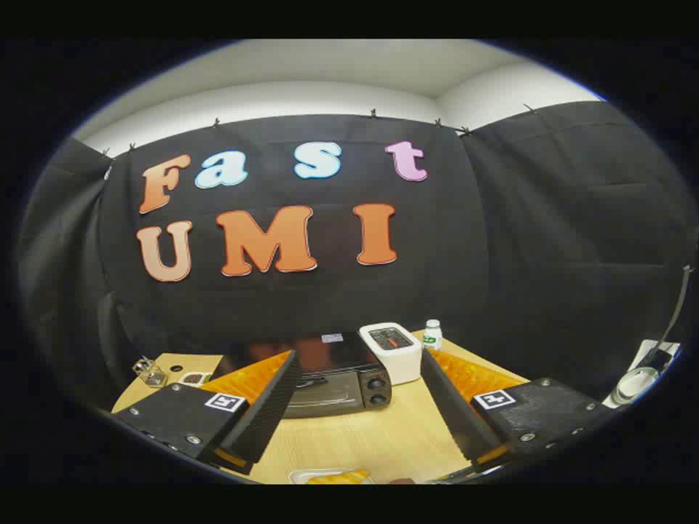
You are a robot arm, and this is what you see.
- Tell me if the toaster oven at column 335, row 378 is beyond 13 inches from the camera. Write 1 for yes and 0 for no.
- 1
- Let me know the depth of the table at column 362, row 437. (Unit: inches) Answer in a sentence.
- The depth is 14 inches.
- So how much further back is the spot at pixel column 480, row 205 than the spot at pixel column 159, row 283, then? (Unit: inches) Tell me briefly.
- 9 inches more distance.
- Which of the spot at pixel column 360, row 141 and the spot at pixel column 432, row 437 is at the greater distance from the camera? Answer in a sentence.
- The spot at pixel column 360, row 141 is the more distant one.
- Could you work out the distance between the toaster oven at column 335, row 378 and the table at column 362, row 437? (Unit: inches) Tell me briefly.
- Roughly 7 inches.
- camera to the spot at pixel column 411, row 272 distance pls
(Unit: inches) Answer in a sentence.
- I'd say 37 inches.
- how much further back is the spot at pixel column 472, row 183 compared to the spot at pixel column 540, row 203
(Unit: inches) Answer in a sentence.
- I'd say 12 inches.
